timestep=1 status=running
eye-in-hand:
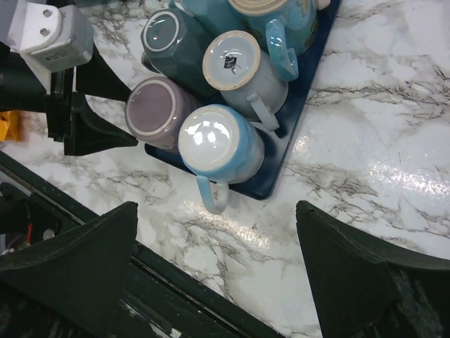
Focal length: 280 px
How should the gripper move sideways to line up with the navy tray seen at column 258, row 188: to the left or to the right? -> Right.
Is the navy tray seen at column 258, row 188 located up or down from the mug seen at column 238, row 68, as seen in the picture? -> Down.
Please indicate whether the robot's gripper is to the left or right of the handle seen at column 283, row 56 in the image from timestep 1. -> Left.
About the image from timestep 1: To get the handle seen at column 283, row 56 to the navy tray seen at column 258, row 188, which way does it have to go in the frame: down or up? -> Down.
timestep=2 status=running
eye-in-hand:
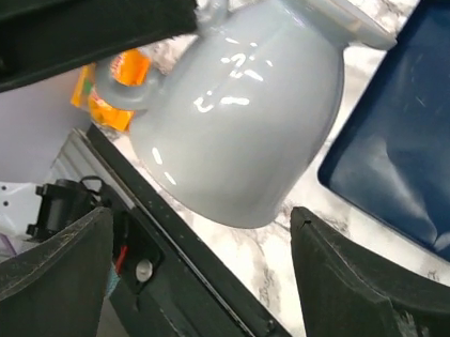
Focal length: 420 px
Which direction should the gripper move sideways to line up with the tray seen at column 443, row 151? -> Right.
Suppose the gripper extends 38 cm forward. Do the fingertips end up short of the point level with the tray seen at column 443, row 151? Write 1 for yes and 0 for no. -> 0
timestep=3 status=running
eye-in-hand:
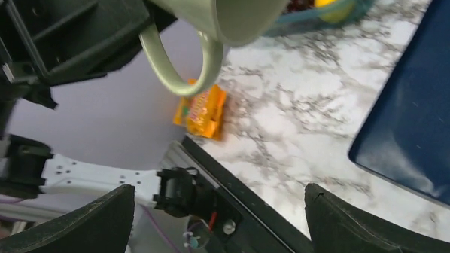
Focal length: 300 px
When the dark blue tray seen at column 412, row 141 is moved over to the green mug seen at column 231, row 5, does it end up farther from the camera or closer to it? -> Closer.
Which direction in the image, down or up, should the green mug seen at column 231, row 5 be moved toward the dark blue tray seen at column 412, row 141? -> Down.
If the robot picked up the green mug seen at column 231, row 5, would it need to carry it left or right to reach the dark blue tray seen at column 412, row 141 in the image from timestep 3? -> Right.
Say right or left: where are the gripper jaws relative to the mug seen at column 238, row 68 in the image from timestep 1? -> Left.
